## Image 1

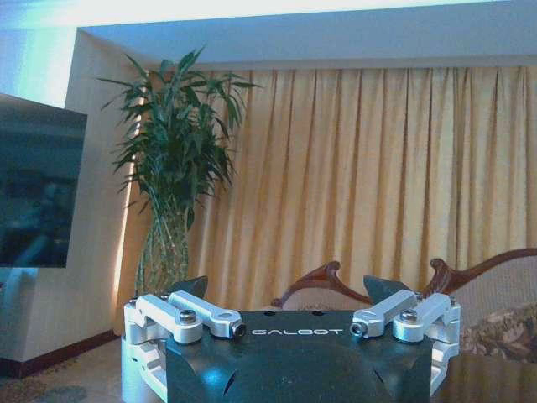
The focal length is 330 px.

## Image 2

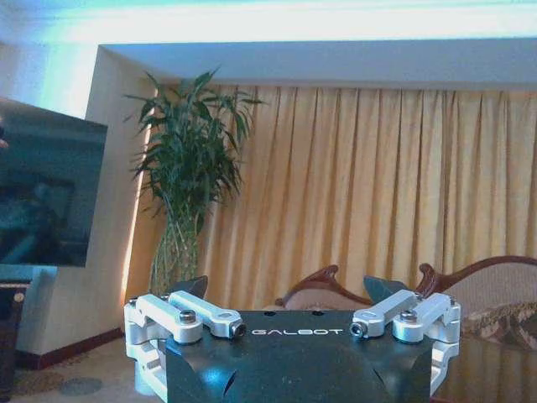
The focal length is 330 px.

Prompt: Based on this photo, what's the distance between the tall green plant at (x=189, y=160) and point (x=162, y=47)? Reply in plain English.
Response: 0.88 metres

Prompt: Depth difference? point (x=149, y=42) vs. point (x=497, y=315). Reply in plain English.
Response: I'd say 0.62 metres.

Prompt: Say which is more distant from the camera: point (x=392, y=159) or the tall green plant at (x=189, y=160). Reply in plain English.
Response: The farther one is point (x=392, y=159).

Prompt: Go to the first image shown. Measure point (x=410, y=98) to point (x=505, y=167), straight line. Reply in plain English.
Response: Just about 0.81 metres.

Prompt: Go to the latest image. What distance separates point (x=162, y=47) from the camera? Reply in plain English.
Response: It's roughly 2.32 metres from the lens.

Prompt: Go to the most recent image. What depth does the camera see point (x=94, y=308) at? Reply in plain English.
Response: It's about 2.59 metres away.

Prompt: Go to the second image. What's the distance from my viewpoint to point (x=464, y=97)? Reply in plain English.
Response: Somewhere near 2.61 metres.

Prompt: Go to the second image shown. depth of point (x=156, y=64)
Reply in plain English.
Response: It's about 2.60 metres away.

